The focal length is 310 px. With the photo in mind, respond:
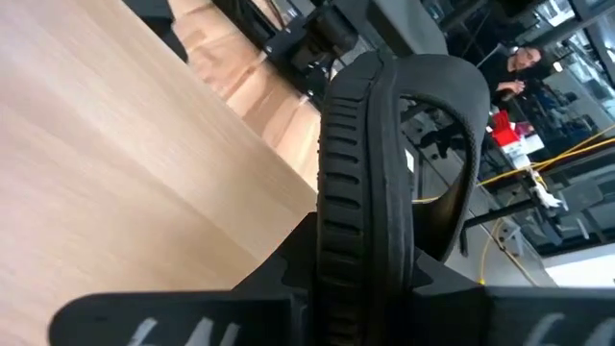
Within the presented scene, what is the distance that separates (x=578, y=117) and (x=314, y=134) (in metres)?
3.973

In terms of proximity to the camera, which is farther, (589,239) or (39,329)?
(589,239)

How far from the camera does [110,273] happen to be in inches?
5.79

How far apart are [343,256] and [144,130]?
0.566ft

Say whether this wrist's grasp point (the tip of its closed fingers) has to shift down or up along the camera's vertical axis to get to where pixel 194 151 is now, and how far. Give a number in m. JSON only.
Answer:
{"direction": "up", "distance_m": 0.034}

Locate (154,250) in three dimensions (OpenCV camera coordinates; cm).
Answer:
(-8.5, 4.1, 16.5)

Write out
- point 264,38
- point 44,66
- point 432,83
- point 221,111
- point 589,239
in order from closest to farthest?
point 432,83, point 44,66, point 221,111, point 264,38, point 589,239

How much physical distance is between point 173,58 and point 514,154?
2.758 meters

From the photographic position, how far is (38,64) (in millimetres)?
165

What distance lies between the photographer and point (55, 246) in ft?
0.450

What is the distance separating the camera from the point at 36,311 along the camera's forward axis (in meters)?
0.124

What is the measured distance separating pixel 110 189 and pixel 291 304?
162 millimetres

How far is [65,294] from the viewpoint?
0.436 ft

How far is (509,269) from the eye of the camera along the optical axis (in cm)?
369.6

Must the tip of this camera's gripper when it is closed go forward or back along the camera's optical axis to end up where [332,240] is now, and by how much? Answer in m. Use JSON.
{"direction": "back", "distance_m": 0.040}

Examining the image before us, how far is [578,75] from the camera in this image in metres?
3.218

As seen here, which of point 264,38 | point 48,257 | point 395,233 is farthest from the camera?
point 264,38

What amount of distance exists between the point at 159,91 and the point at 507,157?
2.759m

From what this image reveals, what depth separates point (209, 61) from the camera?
476mm

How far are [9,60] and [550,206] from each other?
3286mm

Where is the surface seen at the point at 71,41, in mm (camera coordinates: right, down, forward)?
(-145, -79, 184)

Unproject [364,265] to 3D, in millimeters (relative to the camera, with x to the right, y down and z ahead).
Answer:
(11, 20, 68)

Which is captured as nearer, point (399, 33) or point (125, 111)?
point (125, 111)

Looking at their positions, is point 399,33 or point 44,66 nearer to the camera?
point 44,66

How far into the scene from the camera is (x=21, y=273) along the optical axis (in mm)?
126

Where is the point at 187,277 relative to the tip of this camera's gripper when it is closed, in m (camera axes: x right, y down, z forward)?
(-0.081, 0.039, 0.063)

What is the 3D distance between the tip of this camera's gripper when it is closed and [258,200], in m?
0.134
